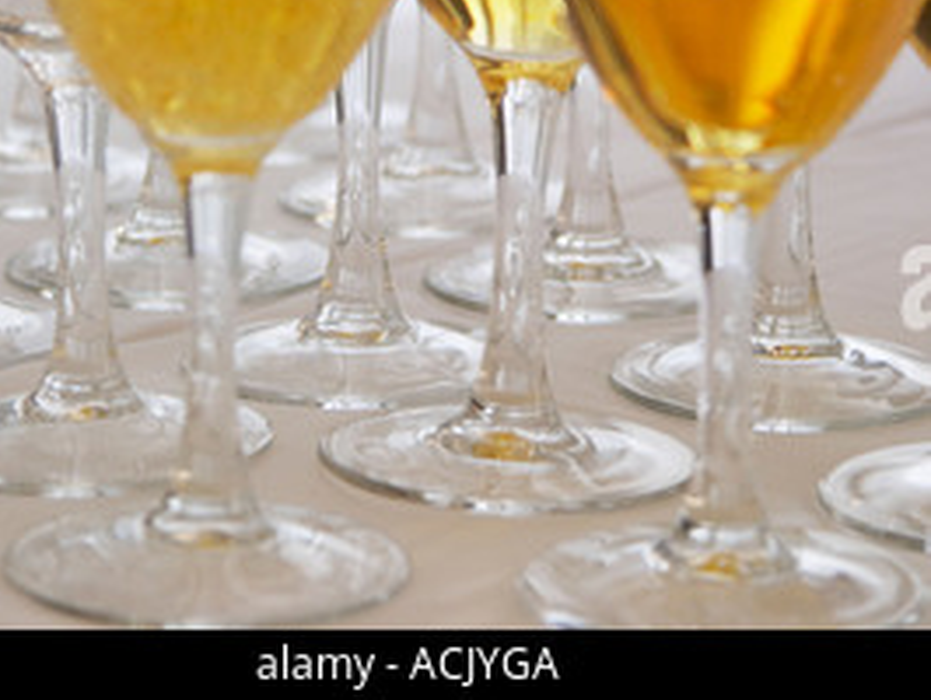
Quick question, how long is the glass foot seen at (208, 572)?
0.065 m
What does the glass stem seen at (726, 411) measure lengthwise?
0.060 m
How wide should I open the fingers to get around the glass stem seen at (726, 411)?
0.008 m
